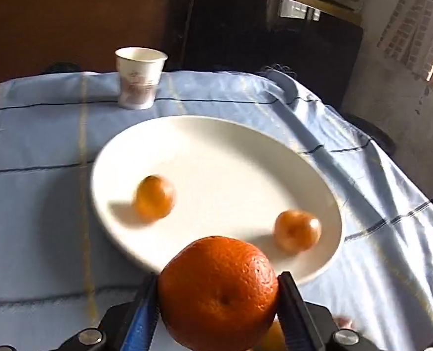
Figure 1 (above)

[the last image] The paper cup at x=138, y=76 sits 41.4 cm from the camera.
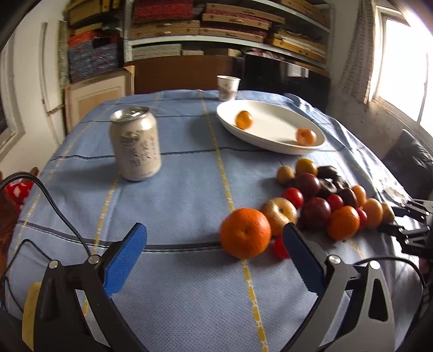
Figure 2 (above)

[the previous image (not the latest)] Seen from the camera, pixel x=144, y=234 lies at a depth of 25.6 cm.
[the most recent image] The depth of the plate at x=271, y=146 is 25.8 cm.
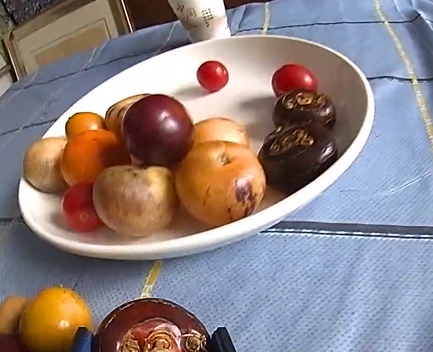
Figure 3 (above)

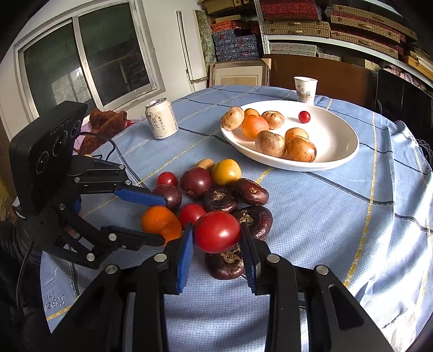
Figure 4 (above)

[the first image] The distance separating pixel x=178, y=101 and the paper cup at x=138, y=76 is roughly 10.1 cm.
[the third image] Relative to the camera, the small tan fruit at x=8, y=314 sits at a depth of 15.2 cm.
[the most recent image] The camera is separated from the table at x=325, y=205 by 17.1 cm.
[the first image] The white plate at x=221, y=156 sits 38.5 cm from the camera.
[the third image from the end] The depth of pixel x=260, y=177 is 23.7 cm.
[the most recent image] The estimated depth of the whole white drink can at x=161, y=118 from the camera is 33.4 cm.
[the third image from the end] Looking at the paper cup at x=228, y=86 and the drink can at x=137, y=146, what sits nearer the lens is the drink can.
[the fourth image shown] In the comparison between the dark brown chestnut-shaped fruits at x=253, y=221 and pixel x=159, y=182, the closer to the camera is the dark brown chestnut-shaped fruits at x=253, y=221.
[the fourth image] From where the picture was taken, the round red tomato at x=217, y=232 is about 10.2 cm away.
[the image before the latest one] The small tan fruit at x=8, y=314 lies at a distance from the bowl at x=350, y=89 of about 24.8 cm.
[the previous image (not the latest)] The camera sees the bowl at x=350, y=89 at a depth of 21.7 cm.
